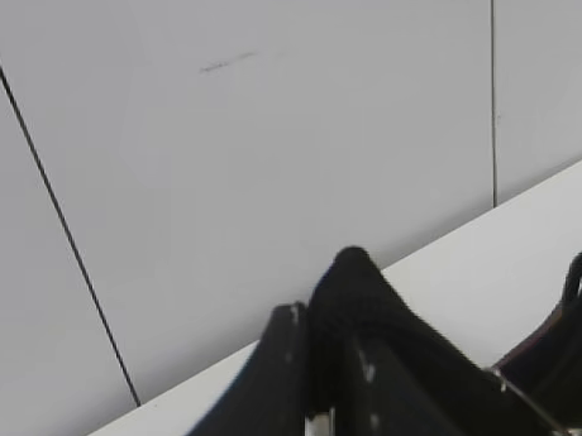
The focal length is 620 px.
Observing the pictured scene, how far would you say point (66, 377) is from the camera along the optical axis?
1.642ft

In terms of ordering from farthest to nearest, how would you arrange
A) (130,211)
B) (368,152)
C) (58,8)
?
(368,152)
(130,211)
(58,8)

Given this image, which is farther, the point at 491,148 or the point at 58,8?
the point at 491,148

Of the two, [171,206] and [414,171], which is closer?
[171,206]

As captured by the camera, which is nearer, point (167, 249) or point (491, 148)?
point (167, 249)

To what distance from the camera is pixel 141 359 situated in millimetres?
530

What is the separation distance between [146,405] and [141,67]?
0.262 metres

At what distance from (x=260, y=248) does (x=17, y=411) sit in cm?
22.4

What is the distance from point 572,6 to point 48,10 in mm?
502

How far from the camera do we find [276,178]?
524 mm

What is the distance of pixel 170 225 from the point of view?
0.490 metres

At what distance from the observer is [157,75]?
0.435m

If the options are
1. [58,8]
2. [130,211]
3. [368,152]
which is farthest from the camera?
[368,152]

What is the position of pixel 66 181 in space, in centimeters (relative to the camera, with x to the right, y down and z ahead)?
(-15.4, -2.6, 43.5)

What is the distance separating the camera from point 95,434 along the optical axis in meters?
0.492

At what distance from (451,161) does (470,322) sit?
0.585 ft

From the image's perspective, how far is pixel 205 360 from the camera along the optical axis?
22.20 inches

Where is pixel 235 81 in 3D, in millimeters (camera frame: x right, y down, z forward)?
(-42, -103, 467)

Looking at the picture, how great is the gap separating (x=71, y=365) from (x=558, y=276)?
0.421m

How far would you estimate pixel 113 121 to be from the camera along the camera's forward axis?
43.3 cm

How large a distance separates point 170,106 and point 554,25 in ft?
1.339

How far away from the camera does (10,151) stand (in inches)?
16.06

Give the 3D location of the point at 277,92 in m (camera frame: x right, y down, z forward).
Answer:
(-0.011, -0.100, 0.489)
